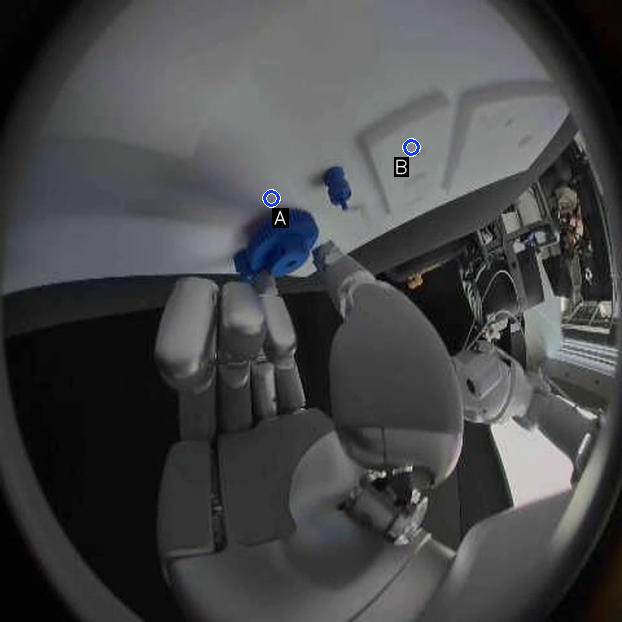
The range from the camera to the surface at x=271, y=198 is 10.0 cm.
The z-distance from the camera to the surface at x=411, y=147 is 7.4 cm.
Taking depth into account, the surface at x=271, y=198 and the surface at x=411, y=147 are 8.9 cm apart.
